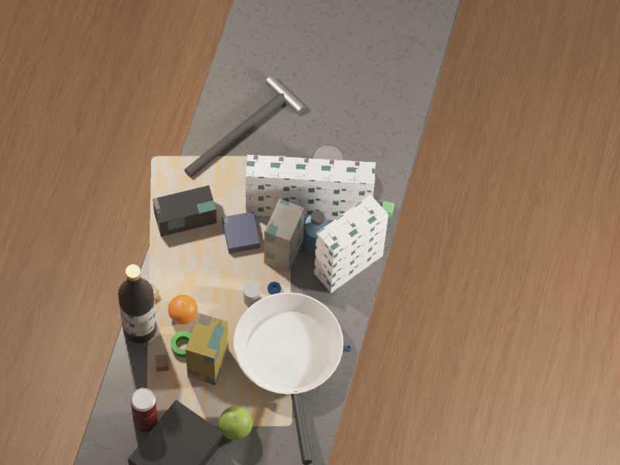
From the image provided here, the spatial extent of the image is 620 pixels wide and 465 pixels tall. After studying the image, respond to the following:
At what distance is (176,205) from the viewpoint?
4.75 metres

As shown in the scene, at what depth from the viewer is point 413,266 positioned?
545.9 centimetres

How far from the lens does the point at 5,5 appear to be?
5766 millimetres

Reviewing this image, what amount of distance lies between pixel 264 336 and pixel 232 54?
725 mm

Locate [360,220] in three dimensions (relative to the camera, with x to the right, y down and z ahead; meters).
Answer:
(0.110, -0.026, 4.584)

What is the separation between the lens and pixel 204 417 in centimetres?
460.9

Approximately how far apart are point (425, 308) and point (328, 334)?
76.4cm

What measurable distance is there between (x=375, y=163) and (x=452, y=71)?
0.90 metres

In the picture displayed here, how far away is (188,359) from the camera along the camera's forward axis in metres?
4.55

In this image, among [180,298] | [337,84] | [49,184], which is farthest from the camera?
[49,184]

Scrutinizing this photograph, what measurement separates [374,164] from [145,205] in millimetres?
1028

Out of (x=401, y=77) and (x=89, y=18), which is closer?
(x=401, y=77)

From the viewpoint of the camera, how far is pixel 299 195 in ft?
15.47

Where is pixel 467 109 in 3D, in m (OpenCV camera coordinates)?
(0.420, -0.327, 5.661)

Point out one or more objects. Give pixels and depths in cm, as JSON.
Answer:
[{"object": "box", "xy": [207, 349], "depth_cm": 451.0}]

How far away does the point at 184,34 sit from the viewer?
5740 mm

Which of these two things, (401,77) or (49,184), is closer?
(401,77)

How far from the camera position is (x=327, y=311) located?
467.8cm
